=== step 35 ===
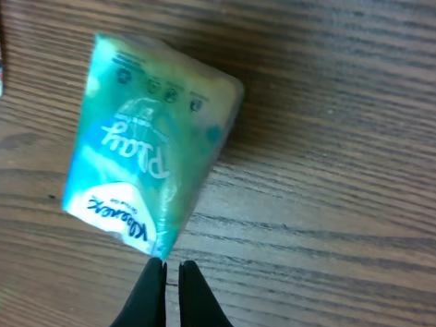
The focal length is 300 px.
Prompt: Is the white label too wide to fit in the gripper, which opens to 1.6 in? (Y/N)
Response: N

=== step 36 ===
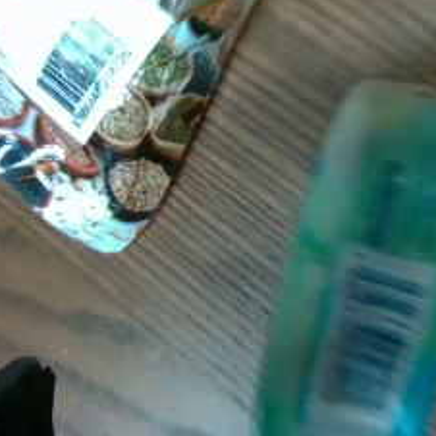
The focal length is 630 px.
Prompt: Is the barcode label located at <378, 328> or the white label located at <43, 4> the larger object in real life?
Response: white label

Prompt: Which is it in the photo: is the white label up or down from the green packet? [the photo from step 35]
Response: down

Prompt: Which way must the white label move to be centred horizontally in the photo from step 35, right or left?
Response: right

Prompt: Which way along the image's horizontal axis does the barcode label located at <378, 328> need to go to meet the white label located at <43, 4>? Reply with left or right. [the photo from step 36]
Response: left

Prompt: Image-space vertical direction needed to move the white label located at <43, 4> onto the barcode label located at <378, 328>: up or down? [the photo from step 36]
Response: down

